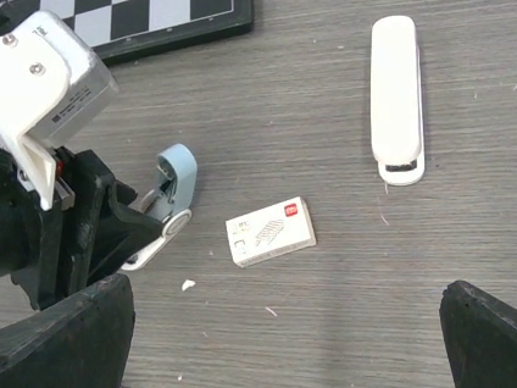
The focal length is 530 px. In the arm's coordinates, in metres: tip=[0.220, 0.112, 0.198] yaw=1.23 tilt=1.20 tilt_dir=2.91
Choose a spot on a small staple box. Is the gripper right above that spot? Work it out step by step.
Small staple box: at (268, 233)
Spot straight below the gripper: (377, 347)
Offset right in the picture: about -0.063 m
Offset up in the picture: about 0.073 m
Picture right, in the arm's axes = (cos(yaw), sin(yaw)) = (cos(1.23), sin(1.23)) = (0.334, 0.942)
Picture up, in the arm's axes = (-sin(yaw), cos(yaw)) = (-0.942, 0.334)
Move = offset right * picture right + offset up * picture up = -0.063 * (0.334, 0.942) + 0.073 * (-0.942, 0.334) = (-0.090, -0.035) m
Target = tip + move = (0.220, 0.112) + (-0.090, -0.035) = (0.130, 0.077) m
Distance to move = sqrt((-0.090)^2 + (-0.035)^2) = 0.097 m
Lined up (within 0.02 m)? 0.097 >= 0.02, so no
